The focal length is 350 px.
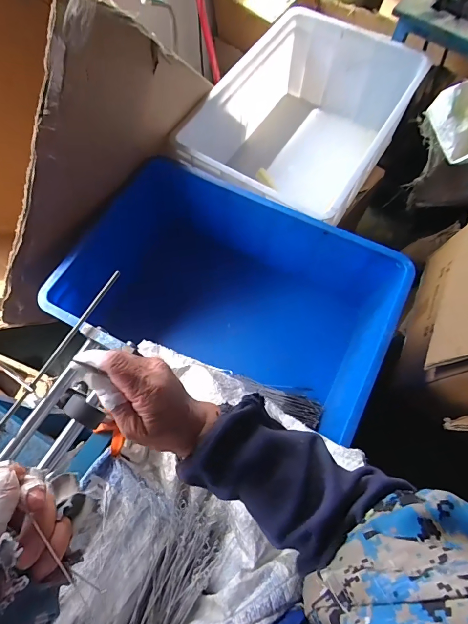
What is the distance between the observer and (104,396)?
27.5 centimetres

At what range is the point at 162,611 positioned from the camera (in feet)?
1.296

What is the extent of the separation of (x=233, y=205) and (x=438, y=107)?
22.80 inches

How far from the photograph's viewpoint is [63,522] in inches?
9.21

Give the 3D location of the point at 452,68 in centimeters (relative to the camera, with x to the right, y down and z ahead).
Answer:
(59.2, -66.0, 95.2)

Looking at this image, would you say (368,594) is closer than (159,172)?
Yes

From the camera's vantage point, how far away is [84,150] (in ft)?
2.132

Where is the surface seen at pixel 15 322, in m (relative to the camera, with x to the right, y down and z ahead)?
(-0.443, 0.021, 0.713)

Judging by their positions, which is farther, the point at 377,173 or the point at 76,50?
the point at 377,173

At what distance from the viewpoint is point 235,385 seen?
21.07 inches

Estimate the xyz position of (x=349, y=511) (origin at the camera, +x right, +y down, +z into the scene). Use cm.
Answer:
(9.7, 16.8, 29.6)

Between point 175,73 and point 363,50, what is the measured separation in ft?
1.985

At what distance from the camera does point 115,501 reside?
1.422 feet

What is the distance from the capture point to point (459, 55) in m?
0.923

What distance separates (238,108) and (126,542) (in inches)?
40.06

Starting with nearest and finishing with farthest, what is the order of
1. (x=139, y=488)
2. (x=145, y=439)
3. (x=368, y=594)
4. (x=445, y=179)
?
1. (x=368, y=594)
2. (x=145, y=439)
3. (x=139, y=488)
4. (x=445, y=179)

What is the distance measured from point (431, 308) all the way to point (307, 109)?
0.817 metres

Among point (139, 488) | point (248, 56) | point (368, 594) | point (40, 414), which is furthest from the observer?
point (248, 56)

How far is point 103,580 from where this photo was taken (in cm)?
40.2

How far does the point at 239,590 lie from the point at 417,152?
117.2 centimetres

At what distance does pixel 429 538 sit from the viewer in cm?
23.8

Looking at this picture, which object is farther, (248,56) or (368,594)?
(248,56)

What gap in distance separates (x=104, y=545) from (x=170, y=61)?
0.828m
